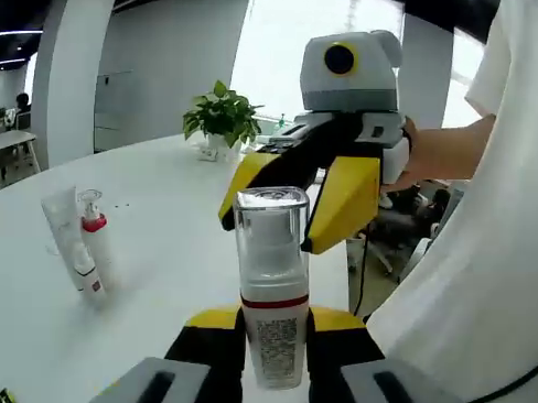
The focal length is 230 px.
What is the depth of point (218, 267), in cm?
42.8
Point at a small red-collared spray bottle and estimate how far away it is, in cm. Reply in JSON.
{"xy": [94, 244], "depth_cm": 26.6}
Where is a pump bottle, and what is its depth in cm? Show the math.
Position in the image: (272, 294)
Edge pixels: (240, 287), (309, 287)
Size in the image = 309 − 240 = 69 px
Real size ≈ 2.8 cm
Depth = focal length × real size / size in the image = 230 × 2.8 / 69 = 9.3 cm
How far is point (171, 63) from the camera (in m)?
2.304
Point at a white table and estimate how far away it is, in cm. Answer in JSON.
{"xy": [161, 250], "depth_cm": 43.1}
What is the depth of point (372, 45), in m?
0.130
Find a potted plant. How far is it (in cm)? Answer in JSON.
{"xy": [223, 117], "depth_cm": 97.6}
